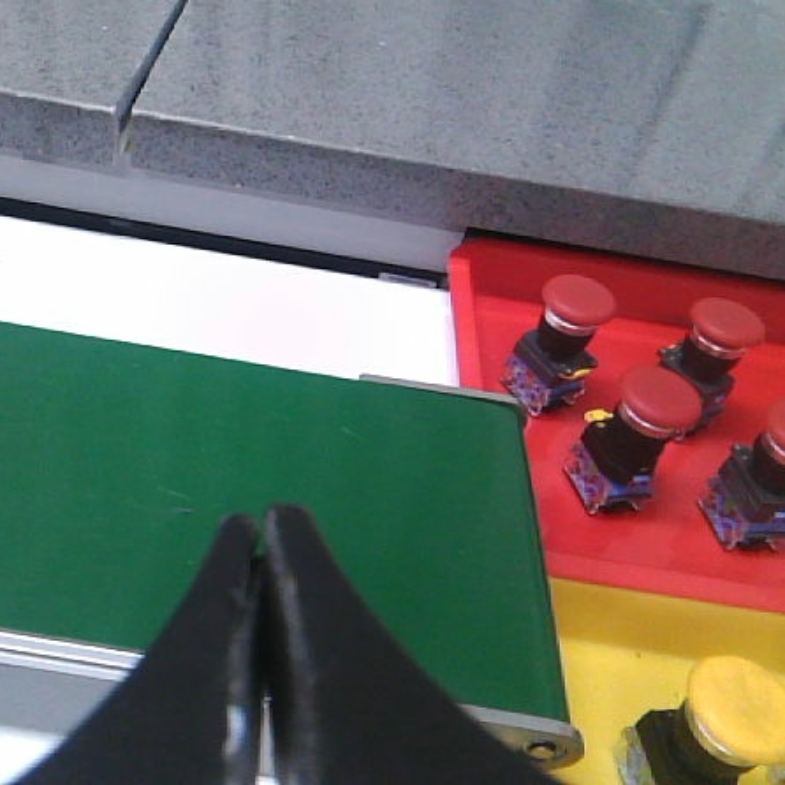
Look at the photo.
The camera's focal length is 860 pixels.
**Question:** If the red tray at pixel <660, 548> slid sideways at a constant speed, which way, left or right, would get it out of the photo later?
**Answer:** left

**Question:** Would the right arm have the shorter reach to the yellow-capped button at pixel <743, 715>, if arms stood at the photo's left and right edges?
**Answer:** yes

